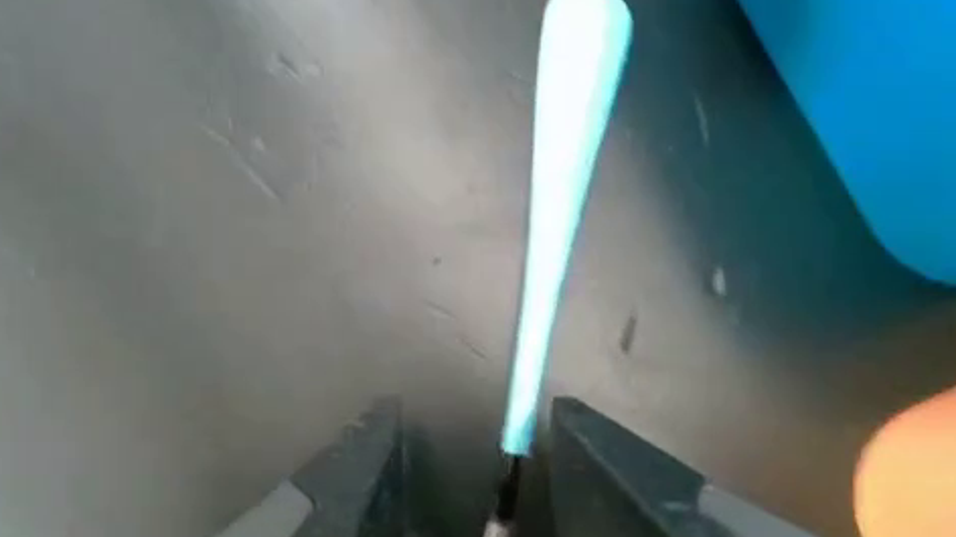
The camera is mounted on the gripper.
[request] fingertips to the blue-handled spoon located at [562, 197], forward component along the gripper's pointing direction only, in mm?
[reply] Around 34 mm forward.
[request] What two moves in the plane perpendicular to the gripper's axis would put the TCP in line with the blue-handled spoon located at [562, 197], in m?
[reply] Go 0.016 m right and 0.033 m up.
